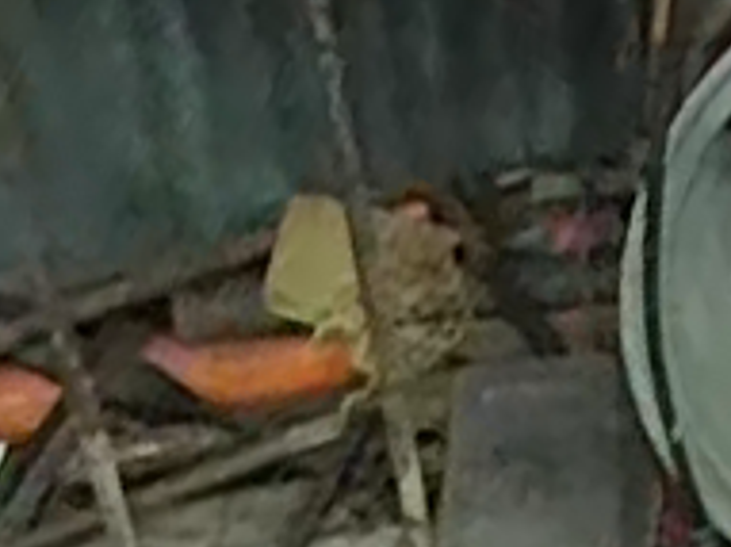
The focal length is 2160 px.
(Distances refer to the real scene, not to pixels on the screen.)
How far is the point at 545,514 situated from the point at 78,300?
0.324m

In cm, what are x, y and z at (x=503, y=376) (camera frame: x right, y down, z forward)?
(7.6, 5.7, 119.6)

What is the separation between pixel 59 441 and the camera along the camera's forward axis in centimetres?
120.9

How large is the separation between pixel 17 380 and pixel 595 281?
0.362 metres

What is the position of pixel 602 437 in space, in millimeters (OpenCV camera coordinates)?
(129, 90, 1173)

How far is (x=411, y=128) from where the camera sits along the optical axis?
134.1cm

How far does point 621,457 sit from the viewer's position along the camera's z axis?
1.172 m

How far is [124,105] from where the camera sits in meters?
1.322

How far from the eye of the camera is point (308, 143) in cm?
130.1

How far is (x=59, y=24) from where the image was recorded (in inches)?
50.16

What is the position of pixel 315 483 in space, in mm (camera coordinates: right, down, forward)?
(-29, 122, 1252)

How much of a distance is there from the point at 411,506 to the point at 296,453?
8.4cm

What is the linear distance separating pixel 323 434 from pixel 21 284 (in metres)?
0.201

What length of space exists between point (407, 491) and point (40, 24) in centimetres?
34.3

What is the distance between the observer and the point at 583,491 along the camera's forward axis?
3.891ft

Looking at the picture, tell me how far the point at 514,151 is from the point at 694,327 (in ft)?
0.948

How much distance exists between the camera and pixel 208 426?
4.191 feet

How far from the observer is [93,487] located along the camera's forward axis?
1.203 meters
